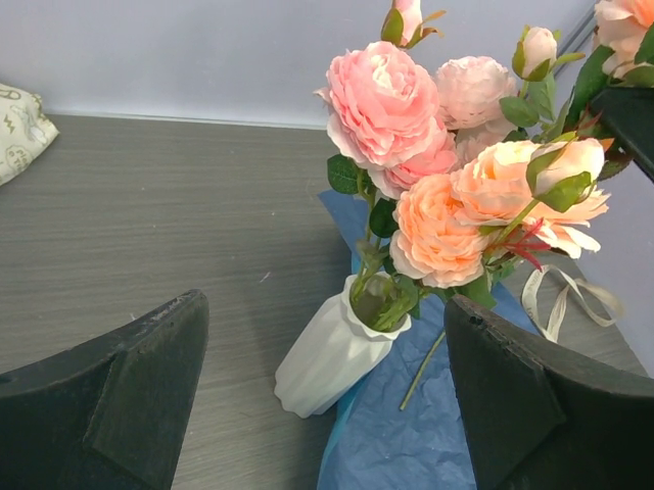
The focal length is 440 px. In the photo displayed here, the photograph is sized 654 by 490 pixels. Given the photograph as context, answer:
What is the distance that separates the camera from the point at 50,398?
67 millimetres

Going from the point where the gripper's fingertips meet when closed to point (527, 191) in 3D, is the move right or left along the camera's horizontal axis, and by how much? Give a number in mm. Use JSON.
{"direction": "right", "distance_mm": 89}

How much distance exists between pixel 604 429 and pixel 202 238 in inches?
25.11

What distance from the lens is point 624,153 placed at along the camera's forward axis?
0.25m

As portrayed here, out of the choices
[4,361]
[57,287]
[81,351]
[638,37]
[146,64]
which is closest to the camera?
[81,351]

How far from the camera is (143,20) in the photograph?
64.6 cm

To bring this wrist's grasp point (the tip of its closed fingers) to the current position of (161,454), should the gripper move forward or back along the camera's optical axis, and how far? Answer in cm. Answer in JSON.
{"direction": "back", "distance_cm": 4.0}

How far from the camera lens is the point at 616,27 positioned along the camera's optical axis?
22.4 centimetres

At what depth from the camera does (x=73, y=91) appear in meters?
0.70

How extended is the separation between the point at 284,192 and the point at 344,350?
1.359 feet

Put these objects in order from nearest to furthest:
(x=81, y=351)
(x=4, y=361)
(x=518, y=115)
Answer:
(x=81, y=351), (x=518, y=115), (x=4, y=361)

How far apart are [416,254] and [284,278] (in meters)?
0.44

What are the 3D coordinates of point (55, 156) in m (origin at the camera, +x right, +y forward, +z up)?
(-0.400, 0.652, 0.130)

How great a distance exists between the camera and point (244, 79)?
776 millimetres

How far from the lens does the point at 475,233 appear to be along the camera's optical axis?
0.737 ft

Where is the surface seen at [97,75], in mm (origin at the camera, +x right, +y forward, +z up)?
(-358, 690, 266)

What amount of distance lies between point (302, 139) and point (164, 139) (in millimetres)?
257

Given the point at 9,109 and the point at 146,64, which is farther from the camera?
the point at 146,64

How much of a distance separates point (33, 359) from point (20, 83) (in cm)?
43.0

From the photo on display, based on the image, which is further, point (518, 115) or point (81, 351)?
point (518, 115)

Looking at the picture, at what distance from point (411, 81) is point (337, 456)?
1.485ft

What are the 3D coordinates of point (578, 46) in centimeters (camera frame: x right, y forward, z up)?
(52.5, 90.6, 41.4)

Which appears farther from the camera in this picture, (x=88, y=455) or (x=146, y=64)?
(x=146, y=64)

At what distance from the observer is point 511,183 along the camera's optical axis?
193 millimetres

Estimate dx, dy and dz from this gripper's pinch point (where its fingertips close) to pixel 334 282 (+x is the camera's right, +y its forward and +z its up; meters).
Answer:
(0.013, 0.540, -0.039)

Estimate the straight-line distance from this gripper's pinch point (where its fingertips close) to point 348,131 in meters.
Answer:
0.14

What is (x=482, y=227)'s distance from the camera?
22.2 centimetres
